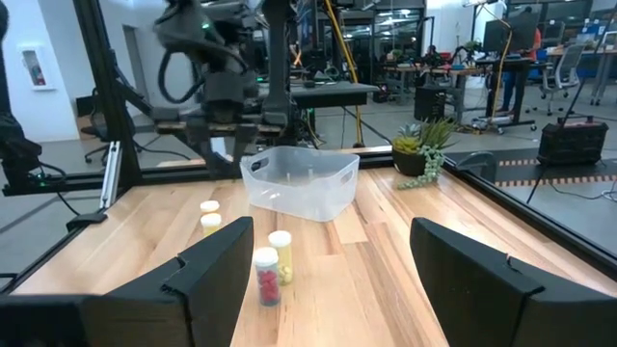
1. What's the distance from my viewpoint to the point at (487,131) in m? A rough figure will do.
4.0 metres
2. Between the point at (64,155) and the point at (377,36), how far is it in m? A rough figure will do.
4.5 metres
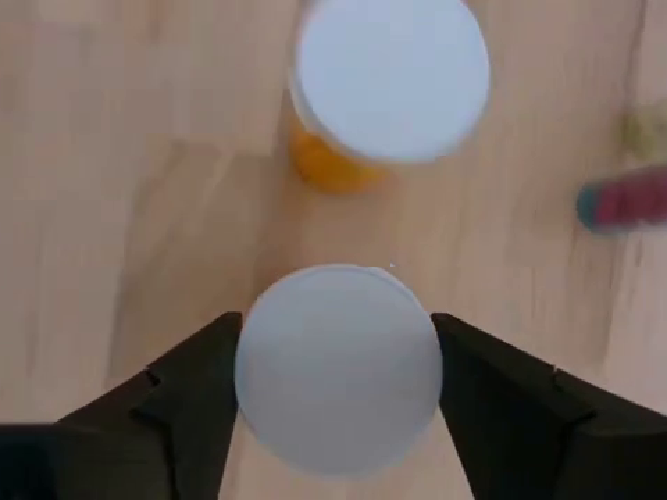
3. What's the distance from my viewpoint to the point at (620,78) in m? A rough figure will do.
0.2 metres
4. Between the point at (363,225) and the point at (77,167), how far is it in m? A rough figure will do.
0.1 metres
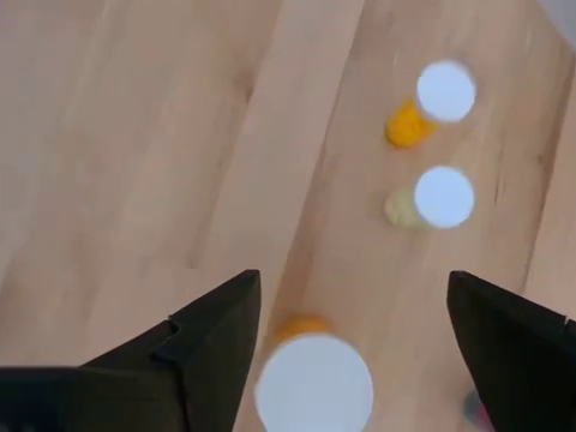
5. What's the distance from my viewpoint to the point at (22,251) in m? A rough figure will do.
0.2 metres
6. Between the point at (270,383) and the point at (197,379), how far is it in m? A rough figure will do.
0.1 metres
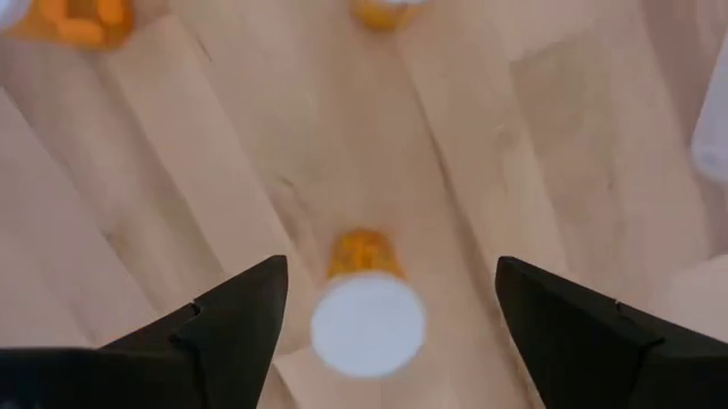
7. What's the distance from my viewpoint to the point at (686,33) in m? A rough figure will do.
0.2 metres
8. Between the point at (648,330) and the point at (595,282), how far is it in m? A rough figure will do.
0.2 metres
